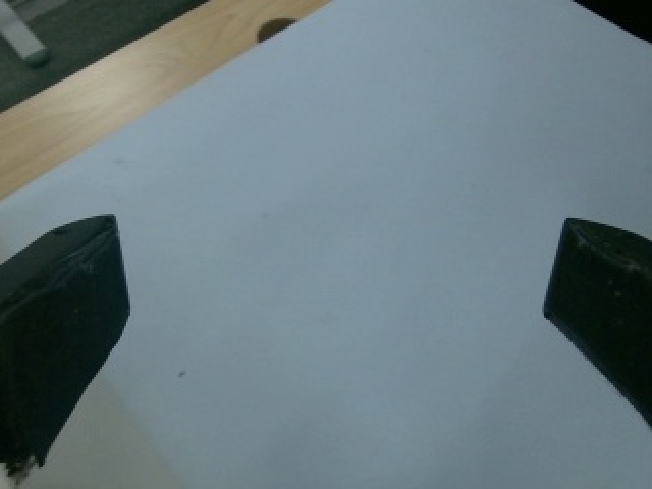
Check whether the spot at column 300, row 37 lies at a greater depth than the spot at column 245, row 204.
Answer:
Yes
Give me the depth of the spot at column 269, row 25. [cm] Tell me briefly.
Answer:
Looks like 40.4 cm.
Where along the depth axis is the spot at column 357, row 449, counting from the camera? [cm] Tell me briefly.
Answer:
24.0 cm, roughly.
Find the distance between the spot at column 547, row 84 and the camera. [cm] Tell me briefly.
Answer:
About 36.2 cm from the camera.
